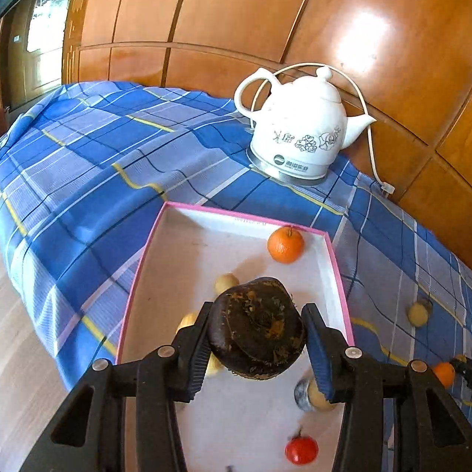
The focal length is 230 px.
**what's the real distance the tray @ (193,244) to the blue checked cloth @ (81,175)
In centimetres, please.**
21.9 cm

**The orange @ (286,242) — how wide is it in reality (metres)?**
0.038 m

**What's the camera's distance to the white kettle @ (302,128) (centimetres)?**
29.5 cm

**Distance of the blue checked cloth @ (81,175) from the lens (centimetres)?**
25.0 cm

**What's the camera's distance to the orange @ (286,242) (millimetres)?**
230 mm

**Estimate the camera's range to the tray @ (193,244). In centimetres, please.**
23.2 cm

